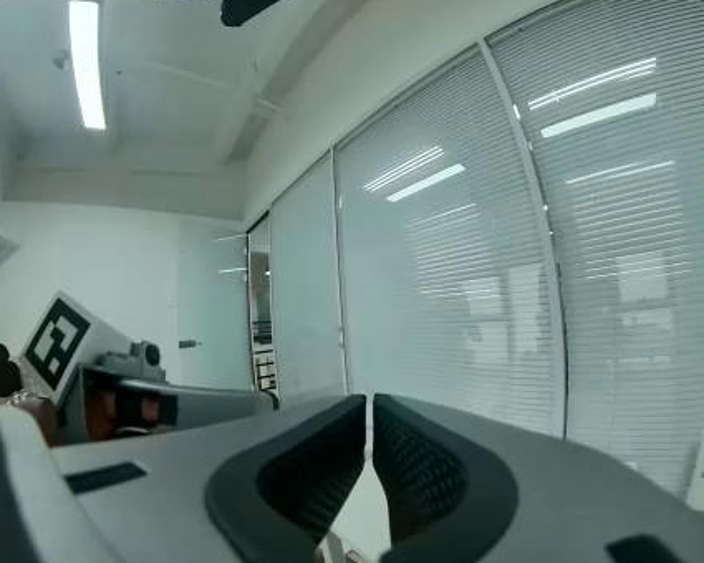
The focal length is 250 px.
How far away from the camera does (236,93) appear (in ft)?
6.165

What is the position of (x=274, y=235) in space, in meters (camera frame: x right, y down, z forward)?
(-0.780, -0.451, 2.448)

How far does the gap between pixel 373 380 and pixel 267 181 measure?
2.399m

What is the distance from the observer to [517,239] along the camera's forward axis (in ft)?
2.425

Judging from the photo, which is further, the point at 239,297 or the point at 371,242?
the point at 239,297

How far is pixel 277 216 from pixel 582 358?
2492mm

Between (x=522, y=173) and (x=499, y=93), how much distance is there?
0.370 m

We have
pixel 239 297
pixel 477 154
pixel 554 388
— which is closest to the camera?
pixel 554 388

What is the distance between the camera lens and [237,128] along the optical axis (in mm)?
2692

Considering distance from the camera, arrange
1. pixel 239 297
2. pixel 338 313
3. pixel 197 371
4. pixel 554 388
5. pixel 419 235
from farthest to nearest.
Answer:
pixel 239 297 > pixel 197 371 > pixel 338 313 > pixel 419 235 > pixel 554 388

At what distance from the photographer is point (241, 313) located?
10.708 feet

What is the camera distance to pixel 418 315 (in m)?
1.075

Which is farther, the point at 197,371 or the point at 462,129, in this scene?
the point at 197,371

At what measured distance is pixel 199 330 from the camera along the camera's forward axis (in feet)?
9.417

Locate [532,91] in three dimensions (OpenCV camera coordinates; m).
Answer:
(0.641, -0.700, 0.639)

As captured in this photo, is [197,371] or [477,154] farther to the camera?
[197,371]

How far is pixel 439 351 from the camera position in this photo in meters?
0.982

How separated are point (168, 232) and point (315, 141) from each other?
2.253m

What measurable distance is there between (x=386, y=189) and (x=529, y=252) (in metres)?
0.771

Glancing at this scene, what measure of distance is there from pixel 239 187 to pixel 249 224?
0.771 metres

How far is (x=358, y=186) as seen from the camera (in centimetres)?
141.7

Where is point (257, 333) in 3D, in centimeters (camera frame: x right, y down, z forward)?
(-130.1, 71.3, 333.7)

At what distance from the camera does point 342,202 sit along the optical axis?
5.061 ft
